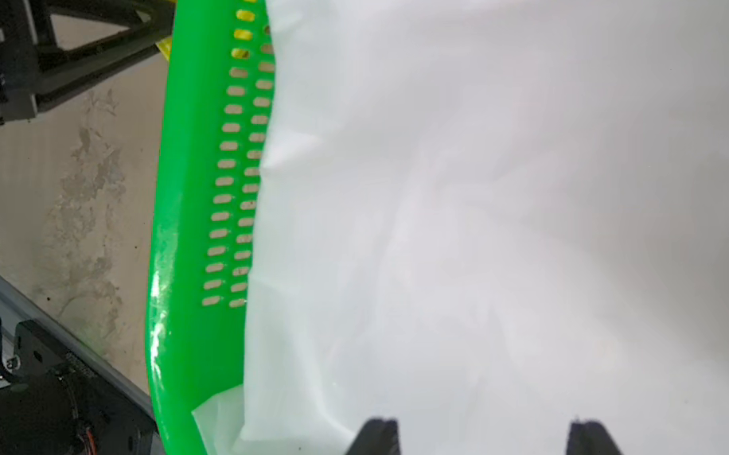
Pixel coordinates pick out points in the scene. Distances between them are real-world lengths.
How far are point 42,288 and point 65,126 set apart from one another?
0.147 meters

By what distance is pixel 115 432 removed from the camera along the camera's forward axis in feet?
1.603

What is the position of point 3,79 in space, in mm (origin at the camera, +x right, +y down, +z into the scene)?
(-152, -63, 267)

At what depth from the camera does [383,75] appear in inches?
6.94

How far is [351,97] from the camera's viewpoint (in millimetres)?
186

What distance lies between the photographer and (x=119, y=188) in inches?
18.57

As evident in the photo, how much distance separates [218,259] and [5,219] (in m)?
0.454

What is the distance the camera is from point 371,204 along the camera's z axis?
0.196 m

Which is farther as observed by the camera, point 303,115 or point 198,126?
point 198,126

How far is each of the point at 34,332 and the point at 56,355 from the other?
46 millimetres

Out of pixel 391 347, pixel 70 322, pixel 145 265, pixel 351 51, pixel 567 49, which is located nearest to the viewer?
pixel 567 49

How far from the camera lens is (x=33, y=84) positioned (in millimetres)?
270

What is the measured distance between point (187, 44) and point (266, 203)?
6.7 cm

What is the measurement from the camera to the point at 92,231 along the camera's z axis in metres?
0.505

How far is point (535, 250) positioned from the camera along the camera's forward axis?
163 mm

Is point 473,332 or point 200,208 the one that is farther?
point 200,208

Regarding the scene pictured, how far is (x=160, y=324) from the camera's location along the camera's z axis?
25.1 cm

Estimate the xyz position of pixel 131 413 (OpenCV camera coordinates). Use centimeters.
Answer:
(-16.8, 12.7, 47.8)

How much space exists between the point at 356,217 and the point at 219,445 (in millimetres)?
109

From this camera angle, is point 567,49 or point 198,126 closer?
point 567,49

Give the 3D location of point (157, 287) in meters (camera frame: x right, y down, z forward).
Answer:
(-0.080, 0.020, 0.248)

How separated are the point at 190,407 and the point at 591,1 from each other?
0.732 ft

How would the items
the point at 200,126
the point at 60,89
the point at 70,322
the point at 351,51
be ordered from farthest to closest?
1. the point at 70,322
2. the point at 60,89
3. the point at 200,126
4. the point at 351,51
